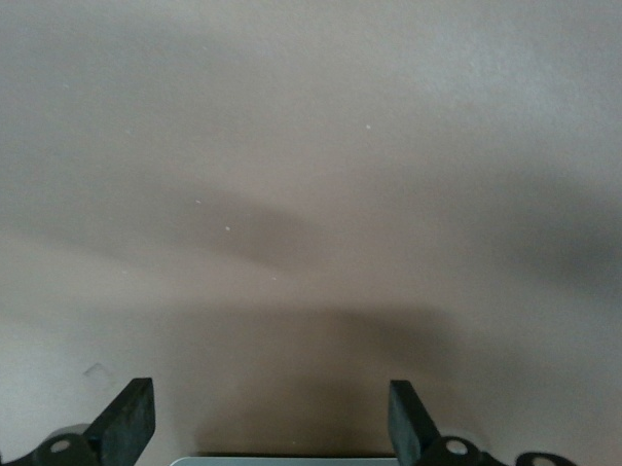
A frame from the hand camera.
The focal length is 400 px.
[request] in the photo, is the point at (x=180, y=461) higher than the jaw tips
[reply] no
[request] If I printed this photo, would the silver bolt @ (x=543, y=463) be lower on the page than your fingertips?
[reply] yes
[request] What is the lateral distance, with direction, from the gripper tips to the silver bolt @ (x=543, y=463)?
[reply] right 71mm
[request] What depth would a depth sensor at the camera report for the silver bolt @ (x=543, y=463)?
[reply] 96mm
